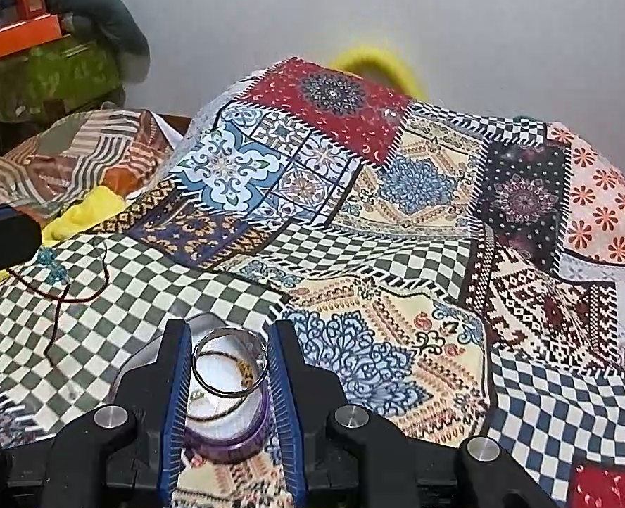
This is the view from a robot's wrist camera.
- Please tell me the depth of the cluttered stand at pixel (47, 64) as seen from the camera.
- 120.9 cm.
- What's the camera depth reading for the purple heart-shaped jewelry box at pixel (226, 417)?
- That's 24.4 cm.
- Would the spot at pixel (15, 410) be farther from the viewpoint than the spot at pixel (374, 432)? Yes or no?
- yes
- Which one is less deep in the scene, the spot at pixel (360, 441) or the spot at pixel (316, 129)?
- The spot at pixel (360, 441) is nearer the lens.
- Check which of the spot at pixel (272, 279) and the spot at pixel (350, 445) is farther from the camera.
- My answer is the spot at pixel (272, 279).
